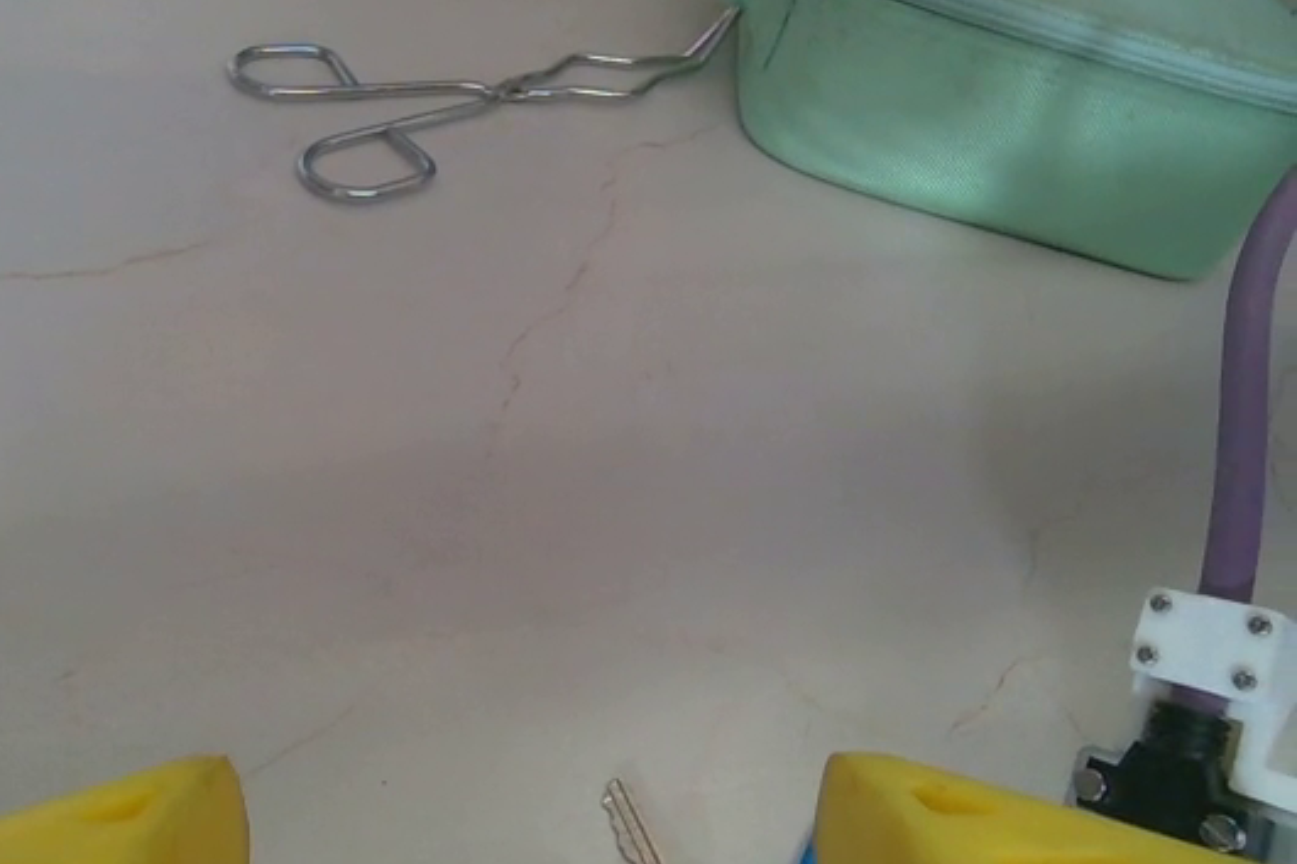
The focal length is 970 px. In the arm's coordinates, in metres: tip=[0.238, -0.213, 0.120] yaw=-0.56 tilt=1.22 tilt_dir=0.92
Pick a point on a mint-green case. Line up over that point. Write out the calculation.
Mint-green case: pixel (1029, 50)
Going straight down, the gripper lands: below the image
Offset right in the image ≈ 0.194 m
Offset up in the image ≈ 0.302 m
Image right, in the arm's axes = (cos(yaw), sin(yaw)) = (cos(-0.56), sin(-0.56)) = (0.847, -0.531)
Image up, in the arm's axes = (-sin(yaw), cos(yaw)) = (0.531, 0.847)
Move = offset right * image right + offset up * image up = 0.194 * (0.847, -0.531) + 0.302 * (0.531, 0.847) = (0.325, 0.153) m
New position = tip + move = (0.238, -0.213) + (0.325, 0.153) = (0.563, -0.060) m
Length of the move = sqrt(0.325^2 + 0.153^2) = 0.359 m
Lined up already (within 0.02 m)? 0.359 >= 0.02, so no
